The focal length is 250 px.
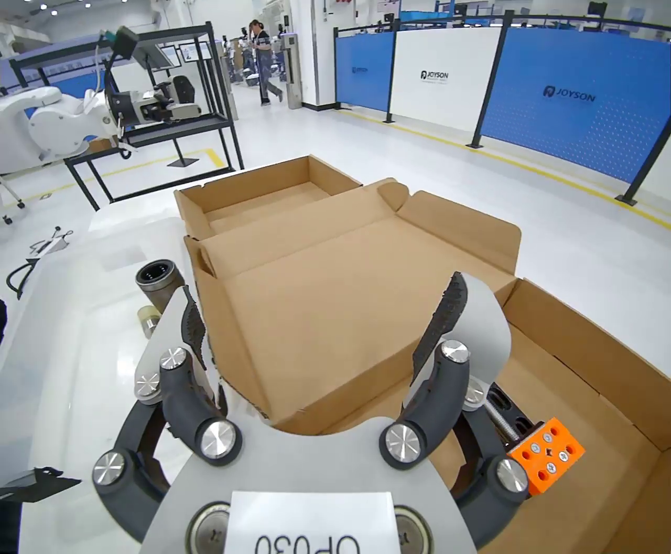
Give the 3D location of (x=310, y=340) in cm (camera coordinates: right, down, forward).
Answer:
(-1.3, 7.1, 25.1)

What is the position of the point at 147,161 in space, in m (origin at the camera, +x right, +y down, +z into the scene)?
(-1.976, -1.215, 2.816)

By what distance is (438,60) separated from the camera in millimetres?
2532

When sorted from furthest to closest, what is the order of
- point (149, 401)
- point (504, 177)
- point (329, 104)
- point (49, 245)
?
point (329, 104) → point (504, 177) → point (49, 245) → point (149, 401)

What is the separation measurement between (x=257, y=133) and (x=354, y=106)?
1780 mm

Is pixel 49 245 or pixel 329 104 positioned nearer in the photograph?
pixel 49 245

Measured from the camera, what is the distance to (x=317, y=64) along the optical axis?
382.1cm

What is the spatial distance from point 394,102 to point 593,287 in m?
3.06

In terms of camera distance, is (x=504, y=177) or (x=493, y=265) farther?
(x=504, y=177)

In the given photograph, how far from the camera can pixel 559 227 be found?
160.2 cm

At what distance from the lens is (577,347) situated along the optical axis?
244mm

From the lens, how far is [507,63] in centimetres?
206.3

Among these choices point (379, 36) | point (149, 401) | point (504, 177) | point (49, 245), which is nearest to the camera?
point (149, 401)

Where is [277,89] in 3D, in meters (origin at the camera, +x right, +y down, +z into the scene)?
(-0.869, -3.474, 4.823)

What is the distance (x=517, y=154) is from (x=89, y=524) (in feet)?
10.90

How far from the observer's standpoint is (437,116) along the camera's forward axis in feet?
9.29

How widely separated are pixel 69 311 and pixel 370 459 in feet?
1.58

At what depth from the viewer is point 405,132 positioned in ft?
10.26

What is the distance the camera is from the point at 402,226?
40.1 centimetres

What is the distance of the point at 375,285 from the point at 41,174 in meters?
4.58

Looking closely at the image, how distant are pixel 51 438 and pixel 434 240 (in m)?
0.51

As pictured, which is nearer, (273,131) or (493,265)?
(493,265)

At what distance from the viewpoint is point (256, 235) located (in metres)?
0.38
